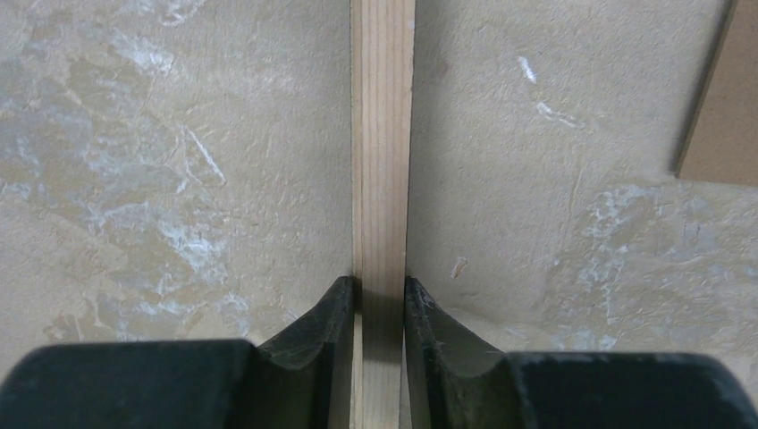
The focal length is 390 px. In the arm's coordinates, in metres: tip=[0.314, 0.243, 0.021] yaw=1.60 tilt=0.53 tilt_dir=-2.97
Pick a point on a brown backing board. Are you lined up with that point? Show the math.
Brown backing board: pixel (720, 155)
Spot straight below the gripper: (382, 282)
Gap right in the picture ≈ 0.111 m
Gap up in the picture ≈ 0.052 m
Picture right, in the arm's axes = (cos(yaw), sin(yaw)) = (cos(1.60), sin(1.60)) = (-0.029, 1.000)
Picture up, in the arm's axes = (-sin(yaw), cos(yaw)) = (-1.000, -0.029)
Move = gap right * picture right + gap up * picture up = 0.111 * (-0.029, 1.000) + 0.052 * (-1.000, -0.029) = (-0.055, 0.109) m
Goal = tip + move = (0.314, 0.243) + (-0.055, 0.109) = (0.259, 0.352) m
Distance to move = sqrt((-0.055)^2 + 0.109^2) = 0.122 m
Lined up (within 0.02 m)? 0.122 >= 0.02, so no
